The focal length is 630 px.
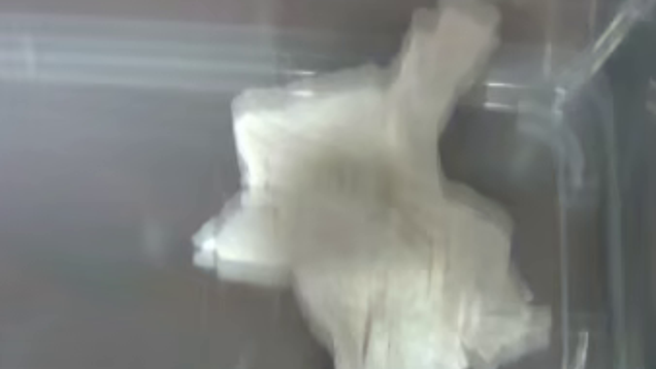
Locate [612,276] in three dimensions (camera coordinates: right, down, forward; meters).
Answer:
(0.095, 0.031, 0.199)

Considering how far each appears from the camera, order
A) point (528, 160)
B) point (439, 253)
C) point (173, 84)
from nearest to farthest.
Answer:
1. point (439, 253)
2. point (528, 160)
3. point (173, 84)

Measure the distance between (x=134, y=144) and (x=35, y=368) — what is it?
0.252 ft

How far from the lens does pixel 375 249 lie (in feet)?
0.633

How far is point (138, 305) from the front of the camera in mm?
214

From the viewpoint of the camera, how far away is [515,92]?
21.7 centimetres

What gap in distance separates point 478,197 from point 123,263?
0.390ft

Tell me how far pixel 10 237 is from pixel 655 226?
0.680 feet

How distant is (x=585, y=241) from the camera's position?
20.3 cm

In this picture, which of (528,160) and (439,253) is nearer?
(439,253)

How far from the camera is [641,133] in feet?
0.598

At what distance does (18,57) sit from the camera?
238 mm

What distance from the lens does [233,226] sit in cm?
21.4

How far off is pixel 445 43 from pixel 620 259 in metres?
0.092

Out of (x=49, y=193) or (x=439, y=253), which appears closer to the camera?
(x=439, y=253)

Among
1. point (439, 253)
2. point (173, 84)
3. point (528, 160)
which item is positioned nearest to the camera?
point (439, 253)

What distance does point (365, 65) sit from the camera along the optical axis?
0.739 feet

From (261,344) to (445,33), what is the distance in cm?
11.5

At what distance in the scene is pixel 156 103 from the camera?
23.1 centimetres

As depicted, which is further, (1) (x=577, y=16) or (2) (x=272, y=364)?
(1) (x=577, y=16)

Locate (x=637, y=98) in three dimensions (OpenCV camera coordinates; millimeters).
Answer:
(92, -26, 175)

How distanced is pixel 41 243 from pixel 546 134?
0.172 m

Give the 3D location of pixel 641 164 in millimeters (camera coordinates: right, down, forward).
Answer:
(103, -7, 194)
